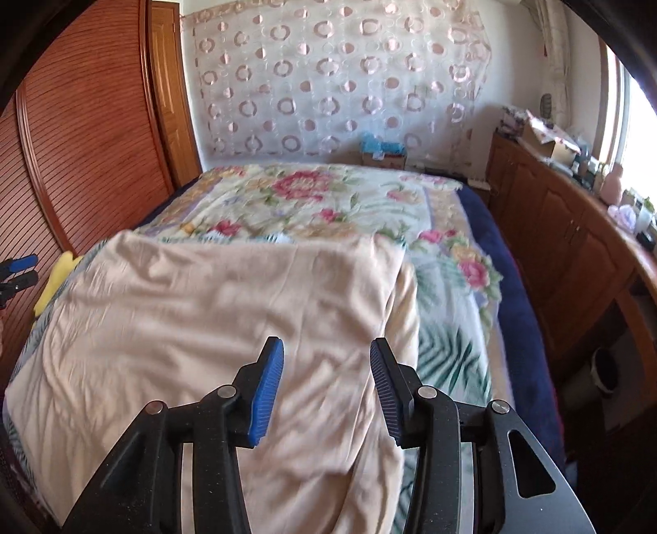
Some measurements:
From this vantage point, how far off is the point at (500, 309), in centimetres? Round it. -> 56 centimetres
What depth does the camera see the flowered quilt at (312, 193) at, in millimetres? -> 1007 millimetres
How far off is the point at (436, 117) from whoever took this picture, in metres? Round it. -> 1.43 metres
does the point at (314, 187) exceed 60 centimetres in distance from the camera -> yes
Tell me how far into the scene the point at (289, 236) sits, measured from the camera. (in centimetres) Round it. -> 78 centimetres
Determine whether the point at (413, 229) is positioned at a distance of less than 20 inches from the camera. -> no
